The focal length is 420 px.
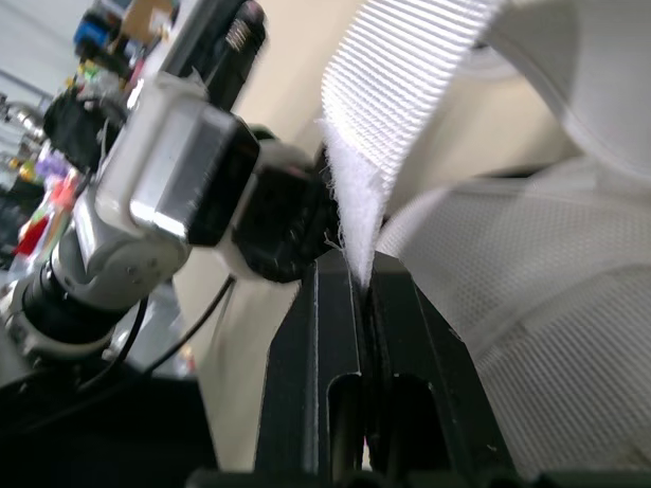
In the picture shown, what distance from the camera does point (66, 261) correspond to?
21.8 centimetres

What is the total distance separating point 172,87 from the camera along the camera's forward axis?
113mm

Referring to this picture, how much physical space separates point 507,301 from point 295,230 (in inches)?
3.41

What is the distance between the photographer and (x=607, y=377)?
81mm

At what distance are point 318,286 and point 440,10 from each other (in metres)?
0.051

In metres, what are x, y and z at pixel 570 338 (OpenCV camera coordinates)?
(0.051, 0.020, 0.085)

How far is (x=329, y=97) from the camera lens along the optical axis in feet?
0.307

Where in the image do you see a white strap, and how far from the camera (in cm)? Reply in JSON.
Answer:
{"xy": [407, 83], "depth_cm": 7.2}

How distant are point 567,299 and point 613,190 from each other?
0.033 metres

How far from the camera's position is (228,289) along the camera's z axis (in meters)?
0.328

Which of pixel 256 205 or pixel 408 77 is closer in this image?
pixel 408 77

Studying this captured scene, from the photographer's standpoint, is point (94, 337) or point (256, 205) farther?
point (94, 337)

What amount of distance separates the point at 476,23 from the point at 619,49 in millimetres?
40

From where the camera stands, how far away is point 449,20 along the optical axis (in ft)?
0.220

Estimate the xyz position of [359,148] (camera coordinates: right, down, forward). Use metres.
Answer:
(0.006, -0.018, 0.079)

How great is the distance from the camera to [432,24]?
0.226 ft

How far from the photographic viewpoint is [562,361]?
8.4 centimetres
